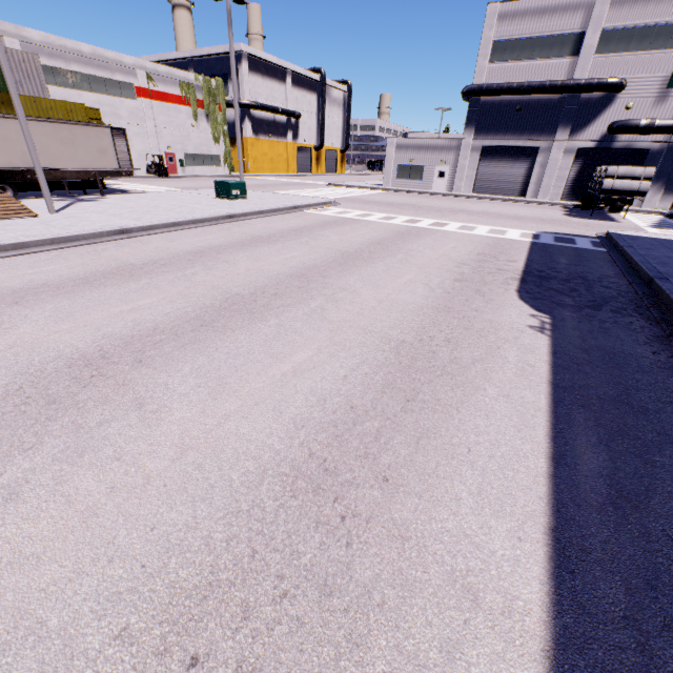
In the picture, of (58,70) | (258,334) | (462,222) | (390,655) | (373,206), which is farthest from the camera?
(58,70)

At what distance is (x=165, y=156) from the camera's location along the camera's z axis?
1596 inches

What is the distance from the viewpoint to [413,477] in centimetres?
322

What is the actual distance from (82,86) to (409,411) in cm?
4493

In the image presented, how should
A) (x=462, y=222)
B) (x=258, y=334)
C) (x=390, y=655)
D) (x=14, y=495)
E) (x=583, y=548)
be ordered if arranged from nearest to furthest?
(x=390, y=655) → (x=583, y=548) → (x=14, y=495) → (x=258, y=334) → (x=462, y=222)

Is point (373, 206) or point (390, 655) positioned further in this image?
point (373, 206)

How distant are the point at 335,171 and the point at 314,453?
80350 mm

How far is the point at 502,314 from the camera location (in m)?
6.93

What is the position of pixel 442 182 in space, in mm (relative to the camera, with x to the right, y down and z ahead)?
(11326, -16510, 36062)

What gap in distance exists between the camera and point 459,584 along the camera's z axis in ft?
7.93

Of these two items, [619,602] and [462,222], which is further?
[462,222]

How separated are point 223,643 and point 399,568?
4.08ft

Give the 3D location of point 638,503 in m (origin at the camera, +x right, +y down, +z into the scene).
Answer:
(2.77, 1.53, 3.08)

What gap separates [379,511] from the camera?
114 inches

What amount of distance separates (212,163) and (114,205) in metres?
35.5

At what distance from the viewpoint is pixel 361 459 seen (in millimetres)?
3395

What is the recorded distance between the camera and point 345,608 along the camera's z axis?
2.25 meters

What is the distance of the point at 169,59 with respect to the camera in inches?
2024

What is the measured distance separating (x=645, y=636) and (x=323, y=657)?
6.87 ft

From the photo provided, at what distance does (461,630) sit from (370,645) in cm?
60

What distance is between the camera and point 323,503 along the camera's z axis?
294 centimetres

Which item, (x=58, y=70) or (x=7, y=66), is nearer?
(x=7, y=66)

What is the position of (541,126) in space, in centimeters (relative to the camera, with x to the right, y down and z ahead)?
(1842, -1890, 3031)
